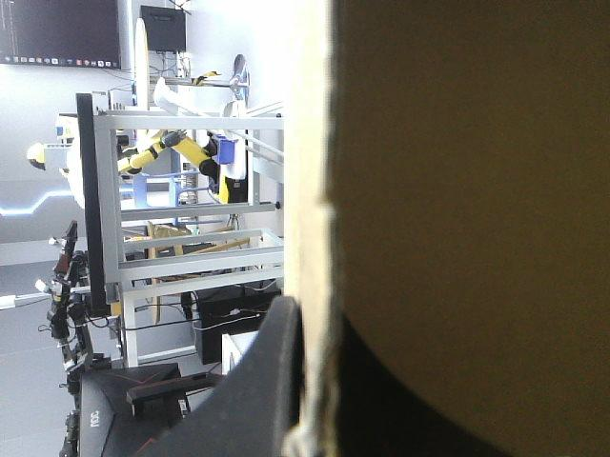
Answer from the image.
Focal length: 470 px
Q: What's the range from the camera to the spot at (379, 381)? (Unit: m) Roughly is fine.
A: 0.08
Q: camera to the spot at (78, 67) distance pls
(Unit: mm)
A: 4499
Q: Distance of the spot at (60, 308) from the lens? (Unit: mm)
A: 1672
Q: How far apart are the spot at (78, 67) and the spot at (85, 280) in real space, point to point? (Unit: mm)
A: 3405
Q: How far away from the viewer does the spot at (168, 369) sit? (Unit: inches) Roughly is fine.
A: 64
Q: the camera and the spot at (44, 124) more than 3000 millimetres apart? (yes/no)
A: yes
